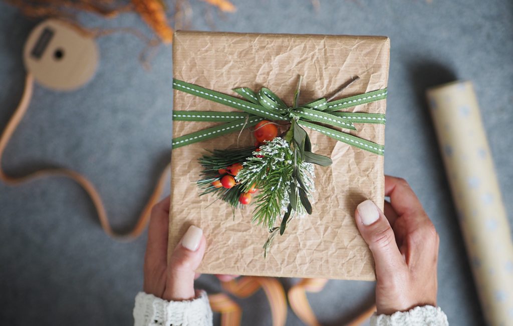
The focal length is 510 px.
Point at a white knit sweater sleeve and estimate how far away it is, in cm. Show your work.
Location: (412, 318)
Edge pixels: (370, 320), (446, 316)
Span in pixels = √((446 − 370)² + (320 − 316)²) = 76 px
Actual span ≈ 7.6 cm
Depth = focal length × actual span ÷ span in pixels = 510 × 7.6 ÷ 76 = 51.0 cm
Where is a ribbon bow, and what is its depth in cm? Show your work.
Location: (281, 113)
Edge pixels: (174, 111), (385, 119)
Span in pixels = √((385 − 174)² + (119 − 111)²) = 211 px
Actual span ≈ 18.9 cm
Depth = focal length × actual span ÷ span in pixels = 510 × 18.9 ÷ 211 = 45.7 cm
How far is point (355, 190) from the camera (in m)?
0.47
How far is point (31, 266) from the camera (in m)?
0.76
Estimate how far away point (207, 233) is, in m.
0.48
